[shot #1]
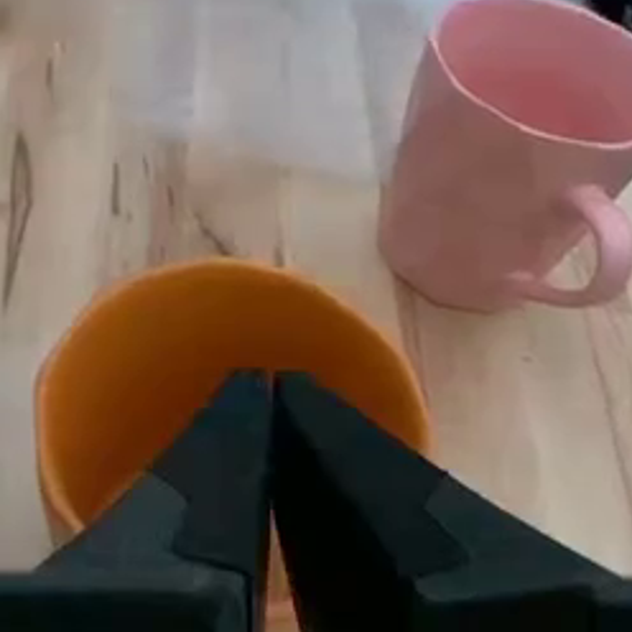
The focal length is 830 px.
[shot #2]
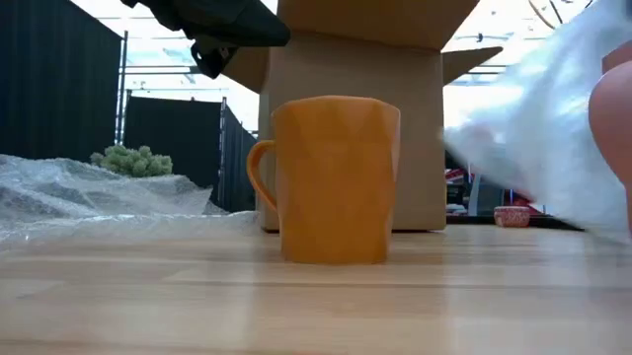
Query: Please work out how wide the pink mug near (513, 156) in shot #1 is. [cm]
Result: 8.1
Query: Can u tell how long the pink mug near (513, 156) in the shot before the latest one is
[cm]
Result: 12.2
